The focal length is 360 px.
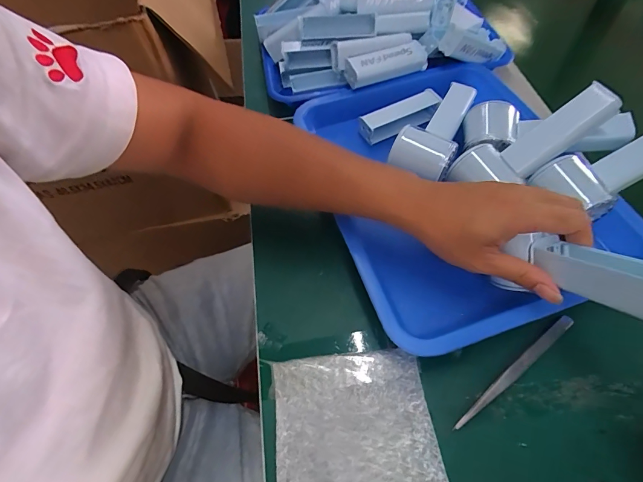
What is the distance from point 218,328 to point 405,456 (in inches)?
12.30

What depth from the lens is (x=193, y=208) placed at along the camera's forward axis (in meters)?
0.765

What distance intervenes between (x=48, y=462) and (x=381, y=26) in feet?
1.811

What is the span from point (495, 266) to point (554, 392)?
0.375 ft

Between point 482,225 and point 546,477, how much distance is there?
18.7 centimetres

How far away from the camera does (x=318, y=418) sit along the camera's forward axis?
288 millimetres

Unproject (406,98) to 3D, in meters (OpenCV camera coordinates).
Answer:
(0.104, -0.174, 0.443)

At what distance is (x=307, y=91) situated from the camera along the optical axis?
47.8 centimetres

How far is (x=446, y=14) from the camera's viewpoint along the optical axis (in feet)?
1.582

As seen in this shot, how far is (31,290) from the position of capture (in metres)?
0.233

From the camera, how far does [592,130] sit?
0.343 meters

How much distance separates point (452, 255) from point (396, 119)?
0.204m

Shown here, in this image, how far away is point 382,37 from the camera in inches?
18.34

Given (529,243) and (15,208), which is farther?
(529,243)

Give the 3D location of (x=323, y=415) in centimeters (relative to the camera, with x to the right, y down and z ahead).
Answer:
(0.2, 13.8, 28.8)

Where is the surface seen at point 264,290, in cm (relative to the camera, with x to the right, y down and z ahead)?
(-5.6, 4.8, 35.7)

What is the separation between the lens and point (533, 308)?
0.294m

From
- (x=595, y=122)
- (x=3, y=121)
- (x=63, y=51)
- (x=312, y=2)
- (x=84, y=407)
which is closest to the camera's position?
(x=3, y=121)

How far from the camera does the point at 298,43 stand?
19.21 inches

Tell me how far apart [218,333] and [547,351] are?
38.8cm

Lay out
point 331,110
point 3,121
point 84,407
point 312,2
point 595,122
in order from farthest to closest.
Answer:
1. point 312,2
2. point 331,110
3. point 595,122
4. point 84,407
5. point 3,121

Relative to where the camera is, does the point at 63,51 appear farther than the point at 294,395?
No

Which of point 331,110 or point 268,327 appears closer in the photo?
point 268,327
